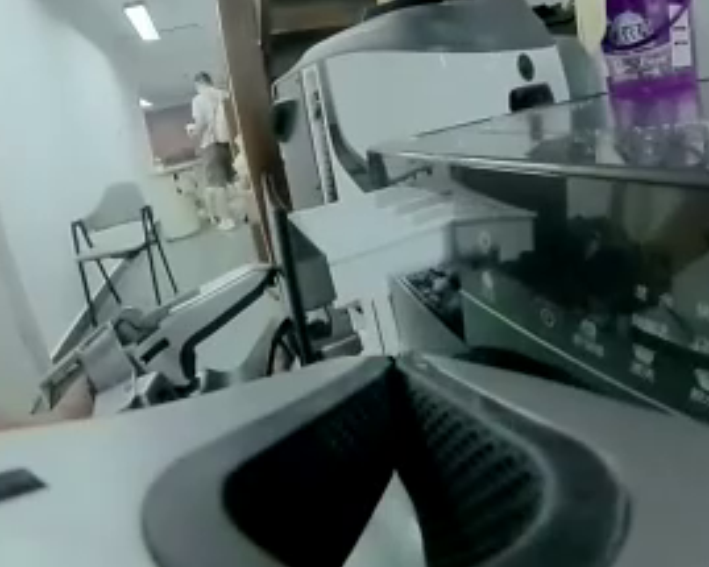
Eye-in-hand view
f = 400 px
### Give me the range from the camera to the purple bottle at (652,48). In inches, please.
14.5 inches

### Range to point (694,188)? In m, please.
0.101 metres

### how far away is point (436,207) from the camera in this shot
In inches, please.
10.4 inches

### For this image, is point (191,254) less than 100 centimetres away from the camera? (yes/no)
No

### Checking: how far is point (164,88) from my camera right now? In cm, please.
360.5 centimetres

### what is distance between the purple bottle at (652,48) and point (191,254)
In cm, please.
351.9 centimetres

